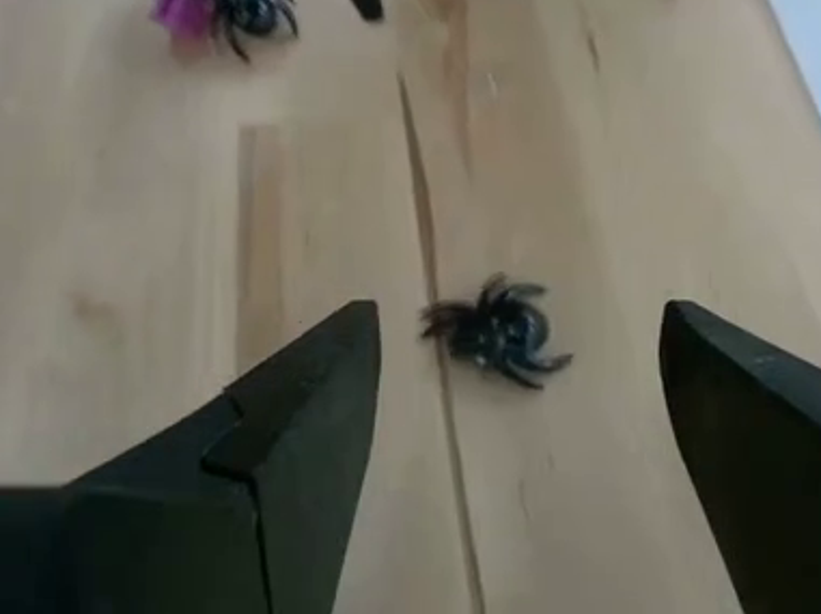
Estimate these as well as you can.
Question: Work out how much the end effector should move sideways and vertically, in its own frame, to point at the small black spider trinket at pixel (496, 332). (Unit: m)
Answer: 0.004 metres left; 0.021 metres down.

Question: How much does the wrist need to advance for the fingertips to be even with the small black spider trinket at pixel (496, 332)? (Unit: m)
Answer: Roughly 0.041 metres.

